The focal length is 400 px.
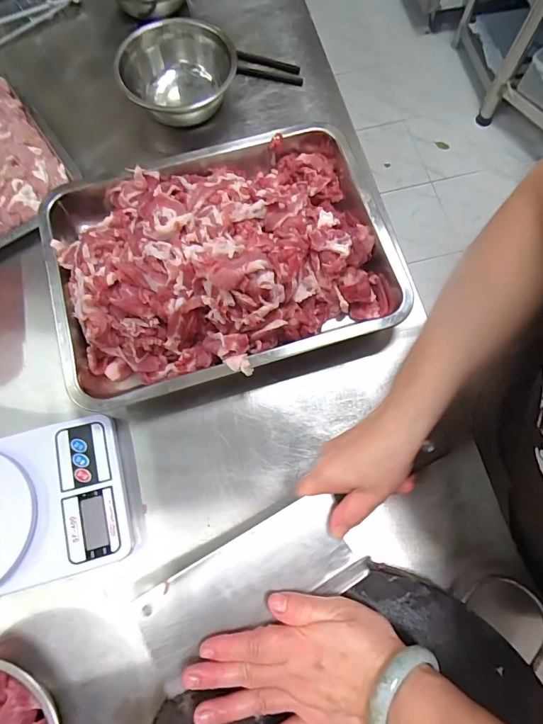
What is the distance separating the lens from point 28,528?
35.6 cm

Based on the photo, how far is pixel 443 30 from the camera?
62.10 inches

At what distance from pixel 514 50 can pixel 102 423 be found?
1.700 metres

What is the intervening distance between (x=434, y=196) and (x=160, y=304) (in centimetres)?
138.7

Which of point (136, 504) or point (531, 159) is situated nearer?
point (136, 504)

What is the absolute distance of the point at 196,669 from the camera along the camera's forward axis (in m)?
0.300

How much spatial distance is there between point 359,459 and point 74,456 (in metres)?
0.263

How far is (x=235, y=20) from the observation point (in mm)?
555

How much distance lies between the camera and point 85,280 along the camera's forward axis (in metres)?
0.374

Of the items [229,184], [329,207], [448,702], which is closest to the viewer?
[448,702]

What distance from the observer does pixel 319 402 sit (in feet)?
1.377

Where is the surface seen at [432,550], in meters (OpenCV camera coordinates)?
(0.151, 0.178, 0.378)

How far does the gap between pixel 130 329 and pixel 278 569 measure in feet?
0.827

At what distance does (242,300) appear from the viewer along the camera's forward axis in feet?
1.184

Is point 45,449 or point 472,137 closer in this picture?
point 45,449

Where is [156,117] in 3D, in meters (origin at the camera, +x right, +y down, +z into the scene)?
(-0.143, -0.302, 0.497)

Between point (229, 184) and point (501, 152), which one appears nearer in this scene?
point (229, 184)

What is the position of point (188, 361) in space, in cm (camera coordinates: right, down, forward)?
(-8.1, 0.0, 39.1)

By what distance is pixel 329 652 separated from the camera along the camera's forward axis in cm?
28.9

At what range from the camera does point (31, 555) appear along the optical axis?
13.80 inches

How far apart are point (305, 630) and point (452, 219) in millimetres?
1438

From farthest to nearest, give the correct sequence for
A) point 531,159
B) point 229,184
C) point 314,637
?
point 531,159
point 229,184
point 314,637

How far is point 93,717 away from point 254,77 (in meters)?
0.719
